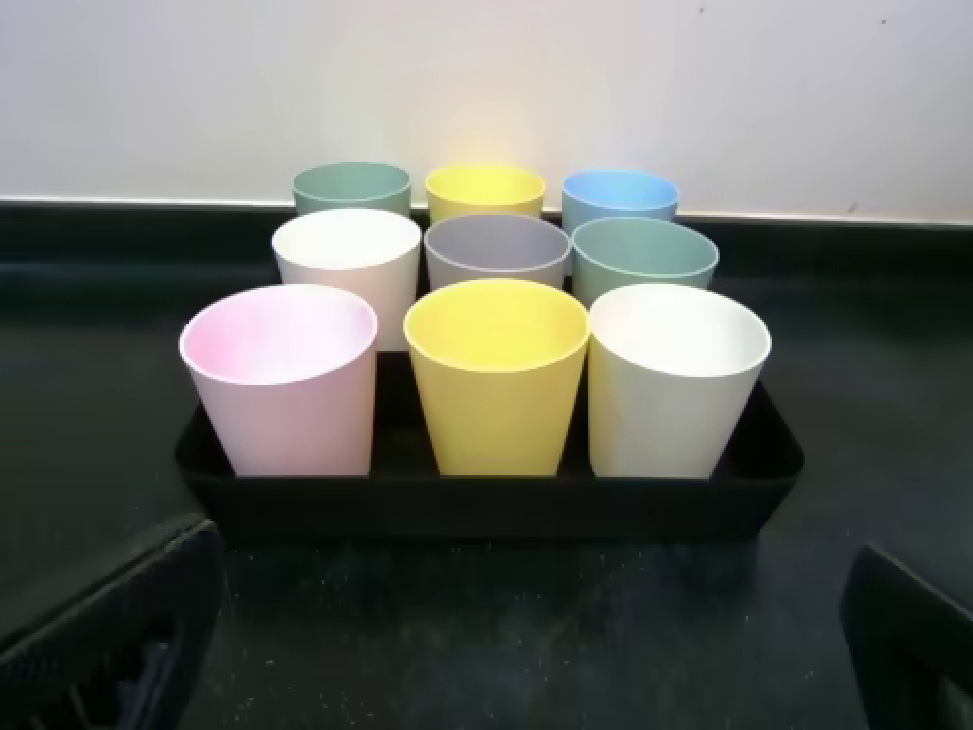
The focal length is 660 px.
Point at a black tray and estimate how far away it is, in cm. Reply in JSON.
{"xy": [398, 503], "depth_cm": 27.3}
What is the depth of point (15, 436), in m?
0.34
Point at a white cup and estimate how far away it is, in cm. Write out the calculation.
Location: (678, 341)
Edges: (677, 475), (681, 286)
Span in the image = √((681 - 677)² + (475 - 286)²) = 189 px
Actual span ≈ 8.6 cm
Depth = focal length · actual span / span in the image = 660 · 8.6 / 189 = 30.0 cm
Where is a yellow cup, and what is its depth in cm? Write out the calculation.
Location: (497, 331)
Edges: (497, 278), (497, 473)
Span in the image = 473 - 278 = 195 px
Actual span ≈ 8.7 cm
Depth = focal length · actual span / span in the image = 660 · 8.7 / 195 = 29.4 cm
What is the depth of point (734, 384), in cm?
25.6
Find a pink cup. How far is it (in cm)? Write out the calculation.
Location: (276, 345)
Edges: (278, 286), (278, 473)
Span in the image = 473 - 286 = 187 px
Actual span ≈ 8.3 cm
Depth = focal length · actual span / span in the image = 660 · 8.3 / 187 = 29.3 cm
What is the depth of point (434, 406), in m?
0.27
